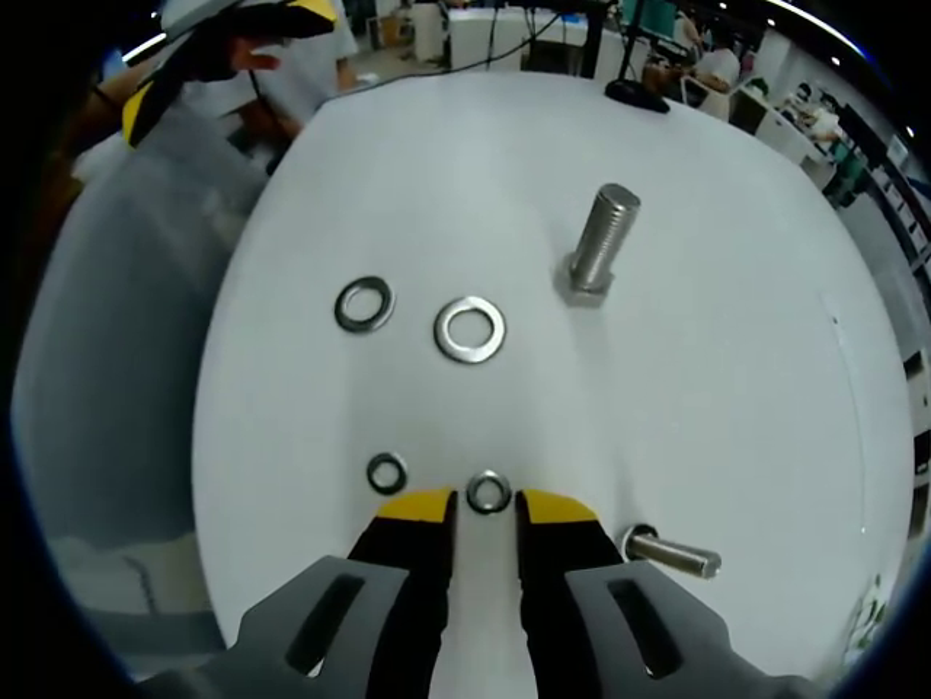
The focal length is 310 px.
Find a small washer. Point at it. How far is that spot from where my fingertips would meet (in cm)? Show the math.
Where the fingertips would meet: at (486, 496), depth ≈ 12.5 cm
Small washer: at (470, 356), depth ≈ 14.6 cm
Ahead = object depth − fingertip depth = 14.6 − 12.5 = 2.1 cm
Right of the fingertips ≈ -0.7 cm
Down from the fingertips ≈ -6.1 cm
Total distance = √(ahead² + right² + down²) = √(2.1² + (-0.7)² + (-6.1)²) = 6.5 cm
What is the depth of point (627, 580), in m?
0.052
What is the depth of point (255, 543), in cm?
10.8
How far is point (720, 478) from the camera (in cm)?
11.8
